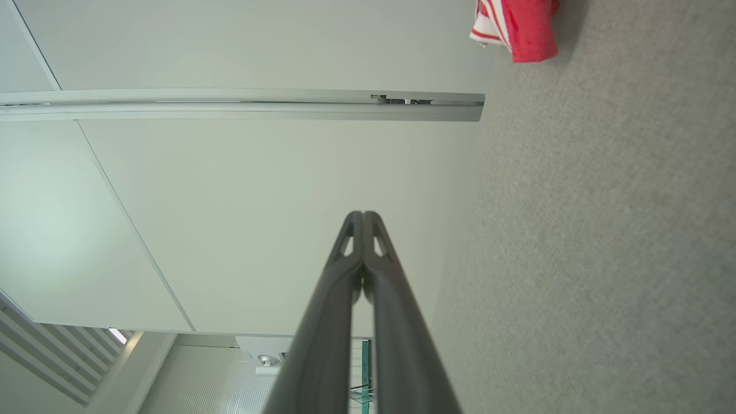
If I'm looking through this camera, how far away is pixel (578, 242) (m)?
0.177

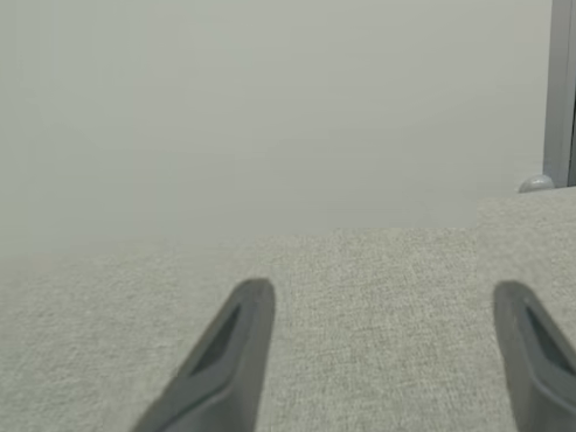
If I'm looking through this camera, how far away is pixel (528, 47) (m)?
0.523

